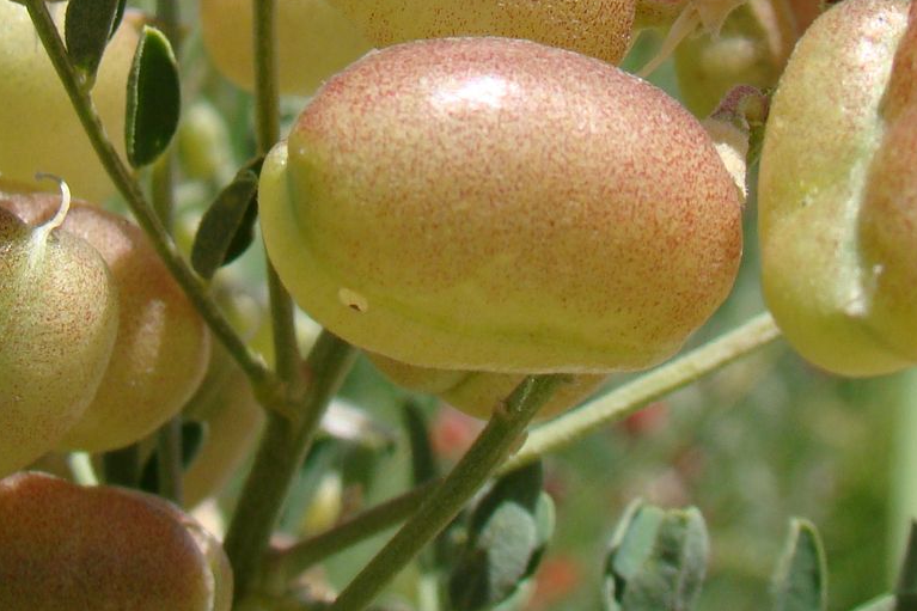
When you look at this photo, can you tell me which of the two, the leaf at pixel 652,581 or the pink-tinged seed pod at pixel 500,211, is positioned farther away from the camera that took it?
the leaf

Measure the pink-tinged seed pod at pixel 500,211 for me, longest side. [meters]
0.02 metres

